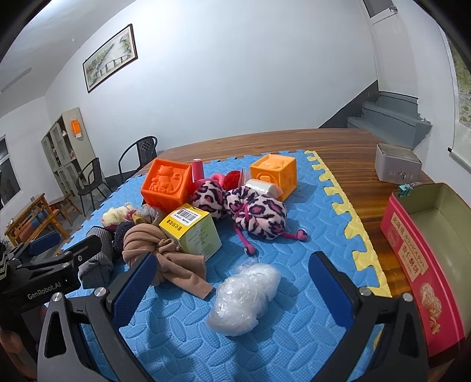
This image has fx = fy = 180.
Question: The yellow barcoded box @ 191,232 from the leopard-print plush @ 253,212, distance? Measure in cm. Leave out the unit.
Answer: 7.1

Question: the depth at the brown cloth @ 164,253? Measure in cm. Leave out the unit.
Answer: 16.6

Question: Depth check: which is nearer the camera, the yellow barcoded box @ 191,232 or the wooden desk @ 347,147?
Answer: yellow barcoded box

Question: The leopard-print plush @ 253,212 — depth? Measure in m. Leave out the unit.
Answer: 0.199

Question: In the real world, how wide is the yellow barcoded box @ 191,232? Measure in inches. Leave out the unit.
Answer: 1.8

